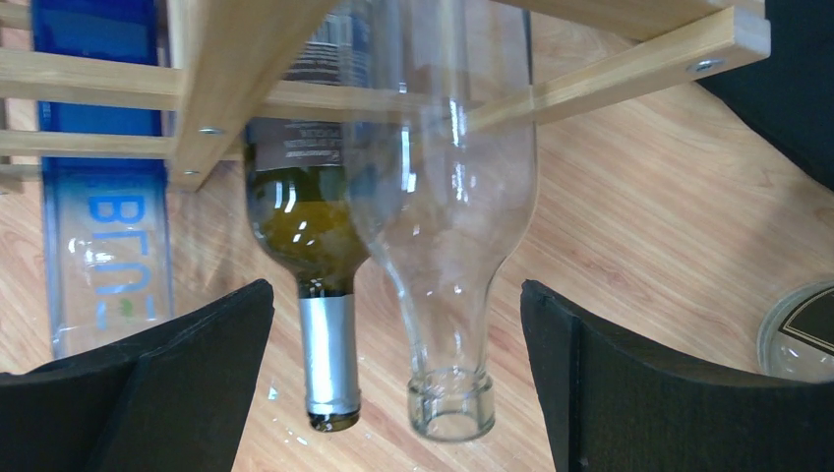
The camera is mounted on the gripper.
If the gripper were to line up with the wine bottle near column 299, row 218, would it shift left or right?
For the wine bottle near column 299, row 218, it's left.
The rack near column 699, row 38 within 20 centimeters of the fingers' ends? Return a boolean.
True
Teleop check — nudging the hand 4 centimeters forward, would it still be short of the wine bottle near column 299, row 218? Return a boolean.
True
